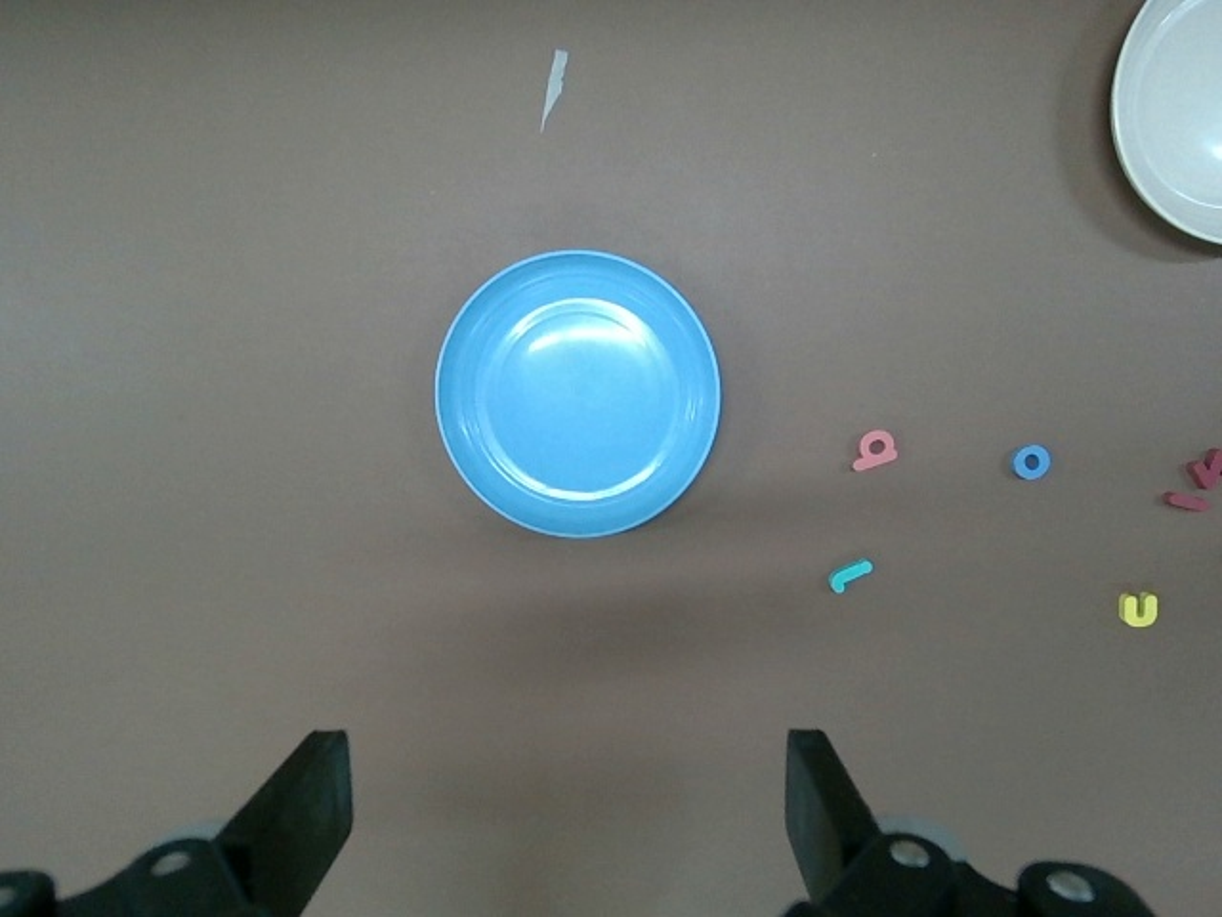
Find a blue plate and give the pixel. It may not be in the frame, in which case answer "none".

<577, 392>

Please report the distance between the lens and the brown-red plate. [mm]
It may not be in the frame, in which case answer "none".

none

